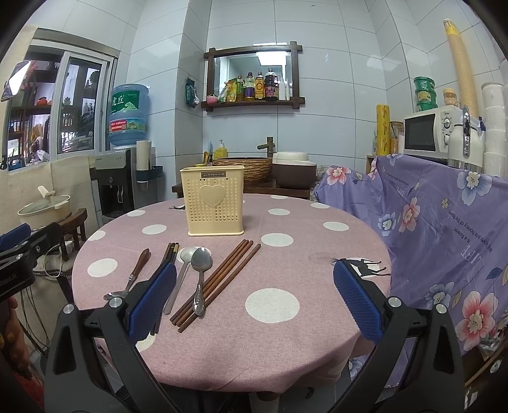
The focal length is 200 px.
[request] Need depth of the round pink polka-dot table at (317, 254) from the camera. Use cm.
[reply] about 36 cm
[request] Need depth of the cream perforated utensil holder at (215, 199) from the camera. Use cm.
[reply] about 42 cm
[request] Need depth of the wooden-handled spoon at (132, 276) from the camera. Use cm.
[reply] about 26 cm
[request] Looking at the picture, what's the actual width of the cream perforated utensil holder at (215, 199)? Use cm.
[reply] about 13 cm
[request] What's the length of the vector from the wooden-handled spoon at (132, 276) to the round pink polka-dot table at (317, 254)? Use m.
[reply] about 0.34 m
